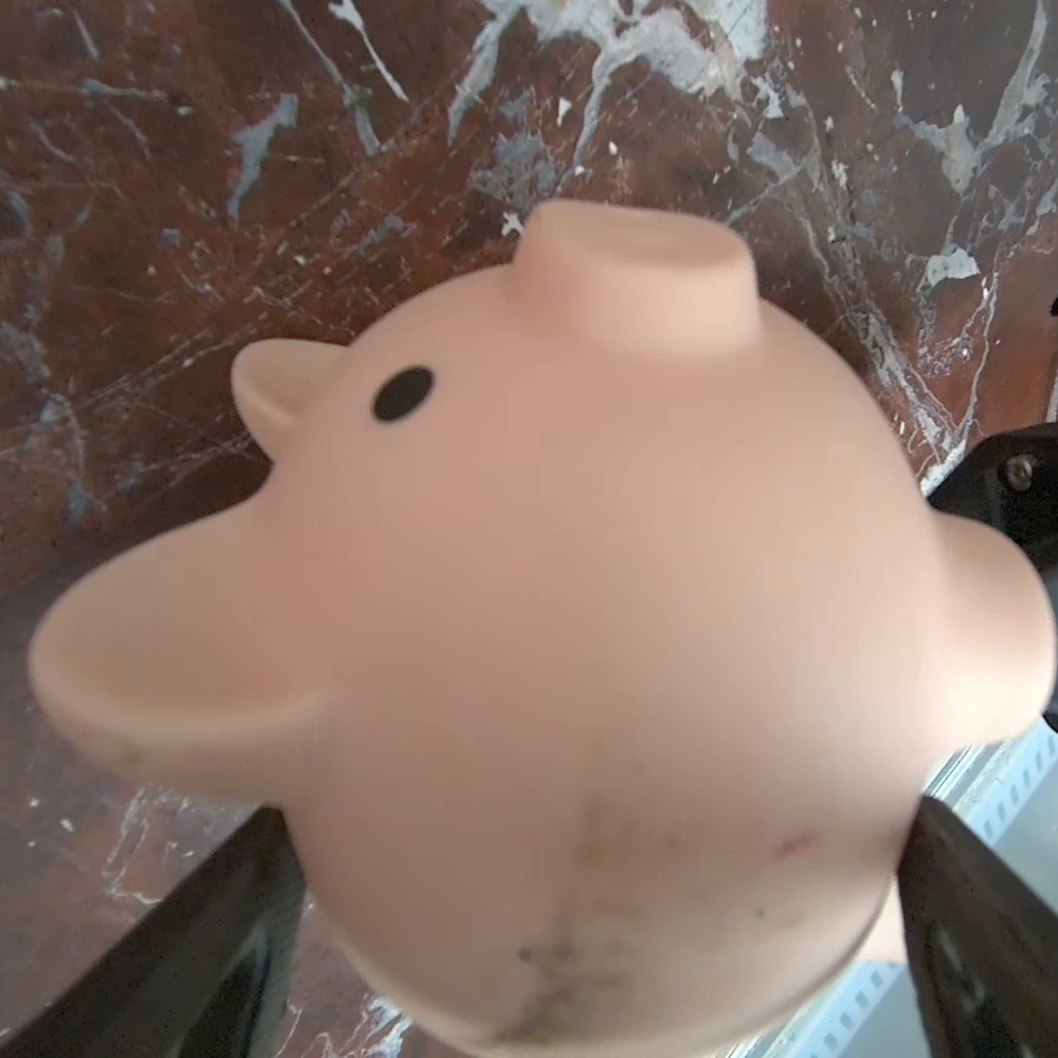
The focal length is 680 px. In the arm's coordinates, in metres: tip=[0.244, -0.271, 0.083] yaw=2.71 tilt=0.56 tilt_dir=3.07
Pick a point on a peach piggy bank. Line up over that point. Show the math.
Peach piggy bank: at (594, 638)
Where the gripper would land: (601, 835)
Offset right in the image ≈ -0.012 m
Offset up in the image ≈ 0.042 m
Image right, in the arm's axes = (cos(yaw), sin(yaw)) = (cos(2.71), sin(2.71)) = (-0.908, 0.418)
Image up, in the arm's axes = (-sin(yaw), cos(yaw)) = (-0.418, -0.908)
Move = offset right × image right + offset up × image up = -0.012 × (-0.908, 0.418) + 0.042 × (-0.418, -0.908) = (-0.007, -0.043) m
New position = tip + move = (0.244, -0.271) + (-0.007, -0.043) = (0.237, -0.314) m
Length of the move = √((-0.007)² + (-0.043)²) = 0.044 m
Lined up to begin with (within 0.02 m)? 0.044 ≥ 0.02, so no
